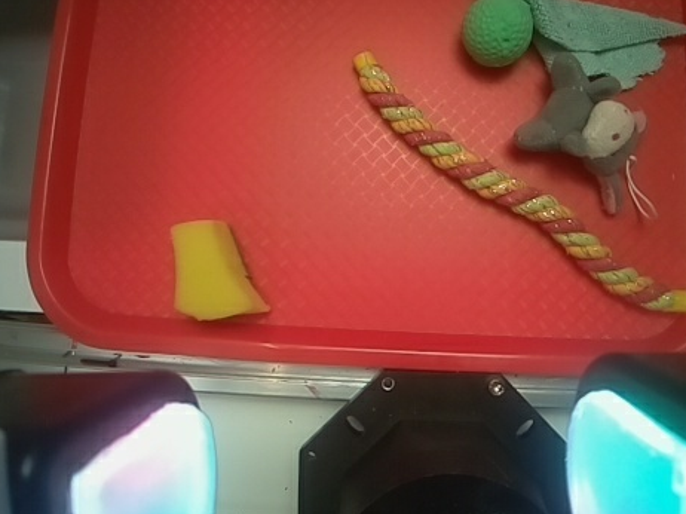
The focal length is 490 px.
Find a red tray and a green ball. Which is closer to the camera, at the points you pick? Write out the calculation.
Red tray: pixel (220, 36), depth ≈ 30.8 cm
Green ball: pixel (498, 28), depth ≈ 26.1 cm
Compare the depths: 26.1 < 30.8
Closer: green ball
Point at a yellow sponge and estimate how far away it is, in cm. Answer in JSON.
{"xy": [214, 275], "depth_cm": 26.0}
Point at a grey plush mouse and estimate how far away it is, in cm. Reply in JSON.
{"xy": [587, 128], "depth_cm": 25.7}
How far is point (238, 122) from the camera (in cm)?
30.1
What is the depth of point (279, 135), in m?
0.299
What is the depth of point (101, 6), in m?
0.316
